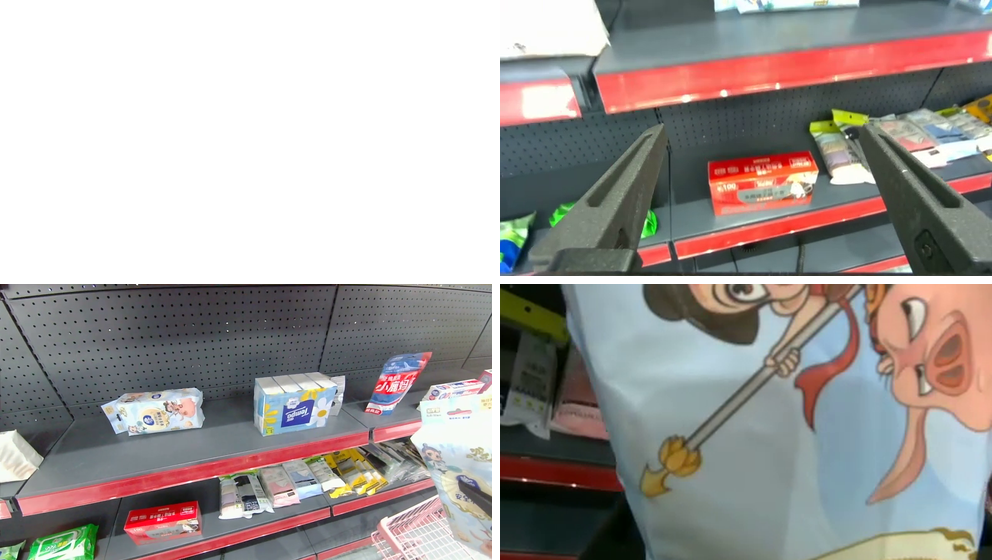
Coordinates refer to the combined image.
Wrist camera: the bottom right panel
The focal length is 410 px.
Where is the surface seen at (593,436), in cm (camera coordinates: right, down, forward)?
(-24.8, 2.4, 66.2)

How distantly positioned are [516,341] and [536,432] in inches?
5.97

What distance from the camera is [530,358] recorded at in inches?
26.37

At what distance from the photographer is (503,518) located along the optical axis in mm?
926

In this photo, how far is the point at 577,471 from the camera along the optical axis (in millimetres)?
647

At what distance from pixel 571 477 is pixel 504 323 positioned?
0.27 metres

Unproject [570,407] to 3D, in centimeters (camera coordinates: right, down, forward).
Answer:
(-27.9, -2.2, 65.1)

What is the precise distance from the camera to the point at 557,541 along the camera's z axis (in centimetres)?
93.8

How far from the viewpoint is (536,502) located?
0.96m

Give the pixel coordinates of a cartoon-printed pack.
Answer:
(818, 400)

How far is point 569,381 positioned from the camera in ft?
2.22

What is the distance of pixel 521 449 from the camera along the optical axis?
2.069 feet

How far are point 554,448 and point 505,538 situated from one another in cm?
41.7

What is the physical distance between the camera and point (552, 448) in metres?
0.65

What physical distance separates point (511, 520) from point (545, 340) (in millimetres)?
471
